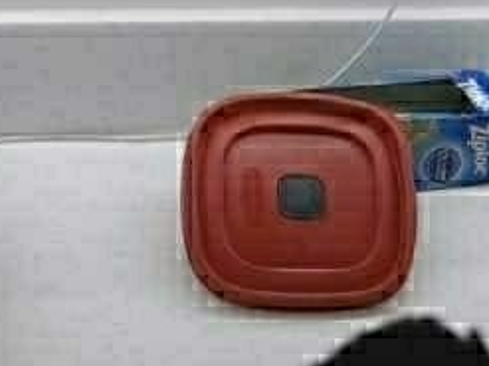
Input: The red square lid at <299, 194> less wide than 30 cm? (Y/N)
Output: Y
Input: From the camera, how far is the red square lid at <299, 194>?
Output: 79.0 cm
